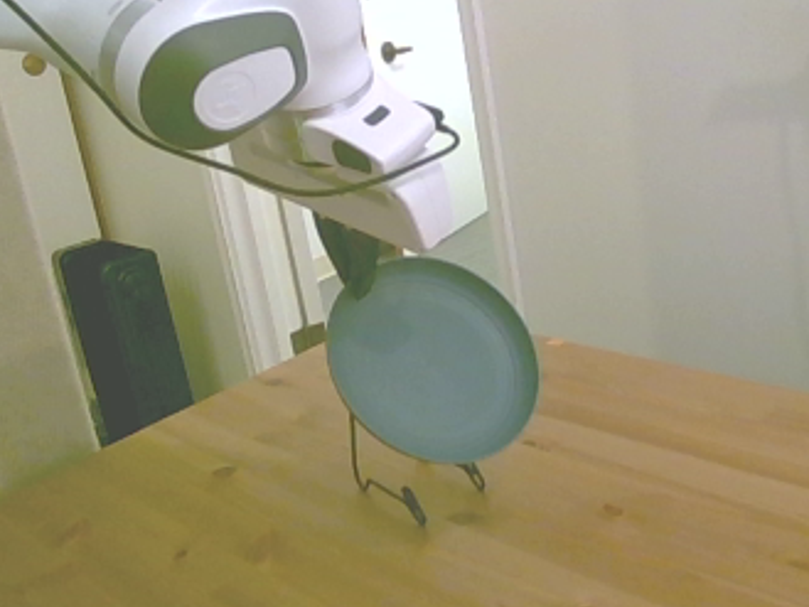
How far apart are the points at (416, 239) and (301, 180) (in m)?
0.113
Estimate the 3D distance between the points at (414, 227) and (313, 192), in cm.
10.3
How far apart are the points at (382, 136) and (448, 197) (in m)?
0.076
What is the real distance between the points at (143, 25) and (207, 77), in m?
0.049
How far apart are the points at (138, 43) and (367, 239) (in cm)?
26.8
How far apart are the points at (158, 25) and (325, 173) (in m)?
0.195
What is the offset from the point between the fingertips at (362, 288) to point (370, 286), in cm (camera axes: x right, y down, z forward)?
0.8, -0.3, -0.9
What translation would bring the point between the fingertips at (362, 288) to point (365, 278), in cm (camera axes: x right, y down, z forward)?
0.7, -1.1, -2.4
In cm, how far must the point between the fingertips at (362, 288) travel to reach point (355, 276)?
3.2
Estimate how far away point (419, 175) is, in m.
0.694
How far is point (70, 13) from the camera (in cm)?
61.2
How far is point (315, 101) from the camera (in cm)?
66.3
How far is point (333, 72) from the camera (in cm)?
65.9
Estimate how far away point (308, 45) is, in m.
0.632
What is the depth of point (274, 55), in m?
0.597
